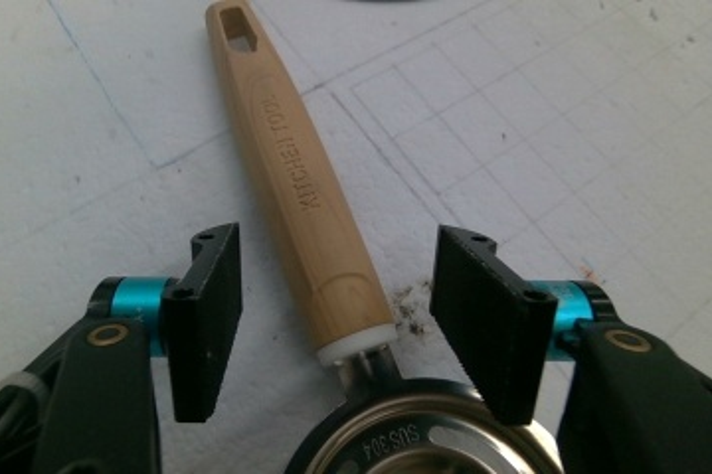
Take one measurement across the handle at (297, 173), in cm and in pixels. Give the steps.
Actual size ≈ 2.1 cm
Edges: (255, 191), (328, 161)
Size in the image = sqrt((328 - 255)^2 + (191 - 161)^2) = 79 px
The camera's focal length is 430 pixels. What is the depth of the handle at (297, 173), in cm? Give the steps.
Depth = focal length * actual size / size in the image = 430 * 2.1 / 79 = 11.4 cm
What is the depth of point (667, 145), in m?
0.147
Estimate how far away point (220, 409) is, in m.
0.108
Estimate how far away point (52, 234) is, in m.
0.122
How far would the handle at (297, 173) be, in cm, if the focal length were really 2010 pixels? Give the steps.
Depth = focal length * actual size / size in the image = 2010 * 2.1 / 79 = 53.4 cm
